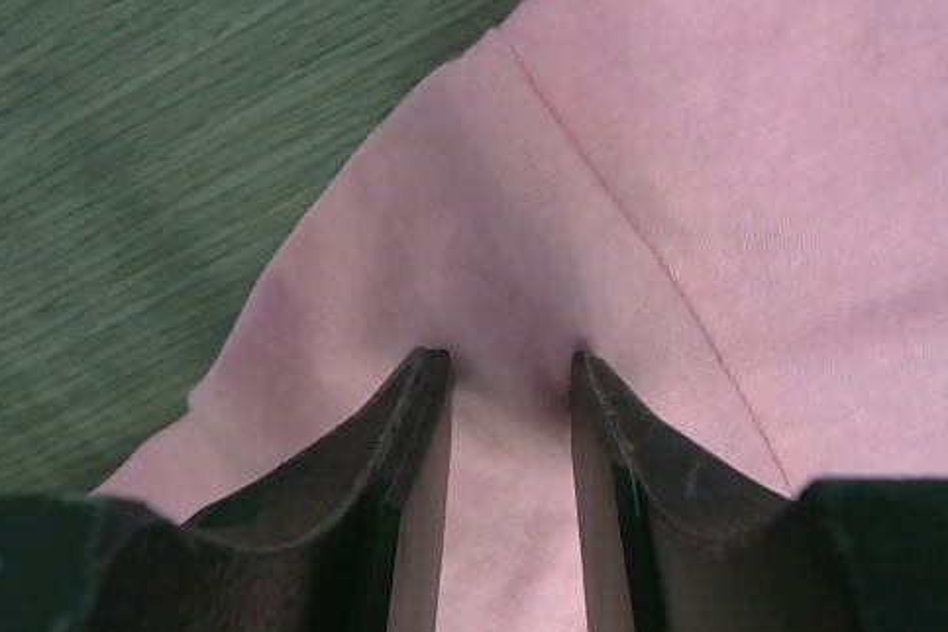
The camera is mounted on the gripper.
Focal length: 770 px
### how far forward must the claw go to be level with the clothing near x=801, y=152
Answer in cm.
2.0 centimeters

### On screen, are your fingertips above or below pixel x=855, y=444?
above

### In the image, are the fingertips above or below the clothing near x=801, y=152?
below

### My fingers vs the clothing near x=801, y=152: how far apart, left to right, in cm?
5.2 centimeters to the right

